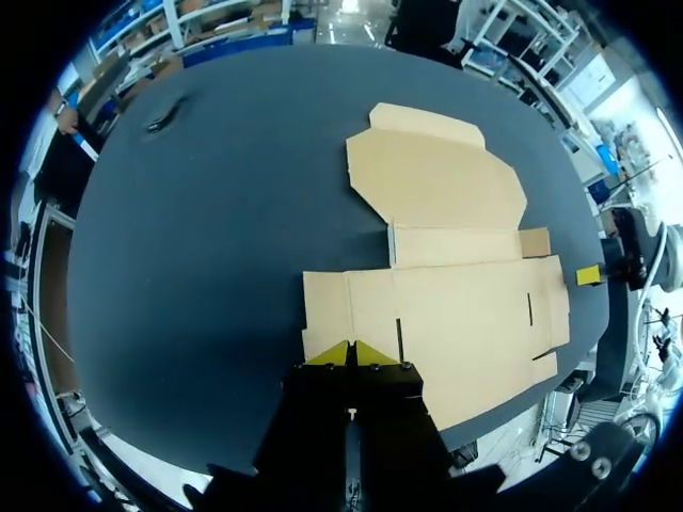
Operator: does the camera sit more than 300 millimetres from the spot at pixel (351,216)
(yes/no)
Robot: No
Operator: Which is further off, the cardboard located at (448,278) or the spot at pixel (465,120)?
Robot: spot at pixel (465,120)
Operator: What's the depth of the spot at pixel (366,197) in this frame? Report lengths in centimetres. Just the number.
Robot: 21.3
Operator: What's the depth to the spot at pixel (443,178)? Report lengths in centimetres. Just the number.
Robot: 24.0
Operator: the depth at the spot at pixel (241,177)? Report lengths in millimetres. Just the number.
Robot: 204
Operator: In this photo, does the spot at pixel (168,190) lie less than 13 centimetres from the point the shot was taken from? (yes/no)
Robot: No
